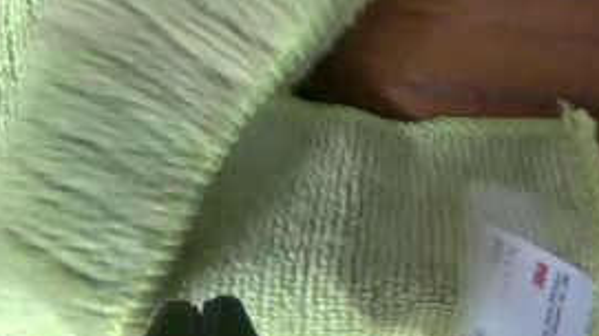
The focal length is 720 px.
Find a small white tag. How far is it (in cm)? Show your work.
Position in the image: (529, 295)
Endpoints: (469, 304), (589, 324)
Span in pixels = sqrt((589 - 469)^2 + (324 - 304)^2) = 122 px
True span ≈ 2.0 cm
Distance from the camera = focal length * true span / span in pixels = 720 * 2.0 / 122 = 11.8 cm
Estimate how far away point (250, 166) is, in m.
0.133
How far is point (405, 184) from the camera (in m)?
0.130
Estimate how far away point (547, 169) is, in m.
0.133
